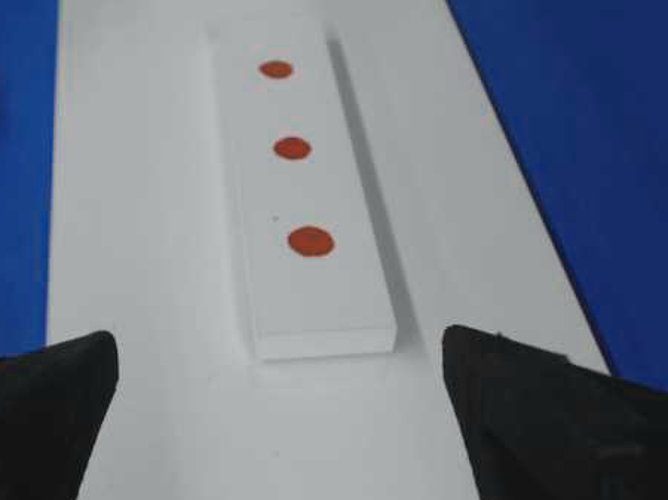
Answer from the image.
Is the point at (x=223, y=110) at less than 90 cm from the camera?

Yes.

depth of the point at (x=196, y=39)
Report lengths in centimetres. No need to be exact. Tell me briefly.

The distance from the camera to the point at (x=196, y=39) is 53 cm.

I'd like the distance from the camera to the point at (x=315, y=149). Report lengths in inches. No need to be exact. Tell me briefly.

The camera sees the point at (x=315, y=149) at a depth of 17 in.

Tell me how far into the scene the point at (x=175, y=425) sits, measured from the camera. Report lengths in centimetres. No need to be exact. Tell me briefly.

The distance from the camera to the point at (x=175, y=425) is 35 cm.

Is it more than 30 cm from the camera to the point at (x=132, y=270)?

Yes.

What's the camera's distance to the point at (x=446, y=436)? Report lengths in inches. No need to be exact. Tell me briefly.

Relative to the camera, the point at (x=446, y=436) sits at a depth of 14 in.

